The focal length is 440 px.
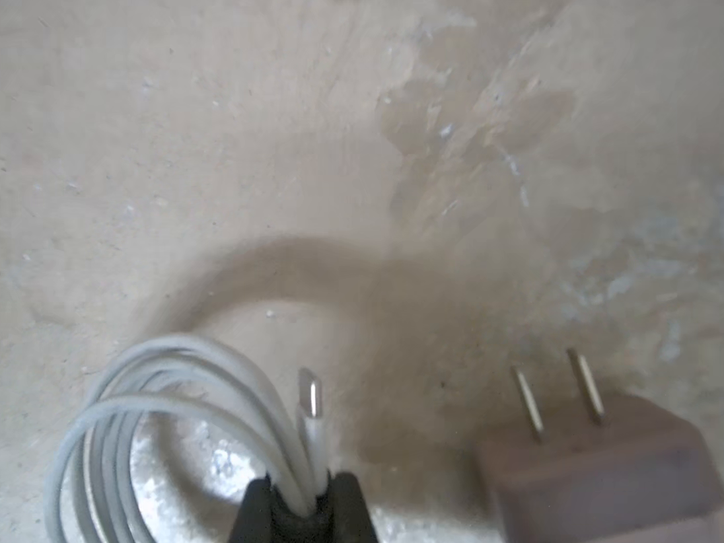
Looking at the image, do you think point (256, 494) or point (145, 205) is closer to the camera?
point (256, 494)

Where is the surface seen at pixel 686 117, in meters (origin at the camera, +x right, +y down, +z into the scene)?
(0.078, -0.036, 0.121)

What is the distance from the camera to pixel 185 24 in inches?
4.91

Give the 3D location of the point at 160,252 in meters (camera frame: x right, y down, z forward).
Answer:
(-0.061, -0.005, 0.126)

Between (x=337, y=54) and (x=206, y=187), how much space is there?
0.052 meters

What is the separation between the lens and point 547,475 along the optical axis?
0.100 meters

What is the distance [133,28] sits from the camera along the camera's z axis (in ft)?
0.411

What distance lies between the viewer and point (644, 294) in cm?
12.2

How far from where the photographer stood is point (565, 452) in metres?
0.104

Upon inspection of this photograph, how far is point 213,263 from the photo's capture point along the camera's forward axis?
125mm

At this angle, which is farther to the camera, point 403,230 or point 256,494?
point 403,230

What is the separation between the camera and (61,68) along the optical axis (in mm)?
126

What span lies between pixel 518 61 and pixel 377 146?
41 millimetres

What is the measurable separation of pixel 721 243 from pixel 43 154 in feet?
0.618

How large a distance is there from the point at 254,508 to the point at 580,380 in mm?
86

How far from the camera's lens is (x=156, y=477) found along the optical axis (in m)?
0.126
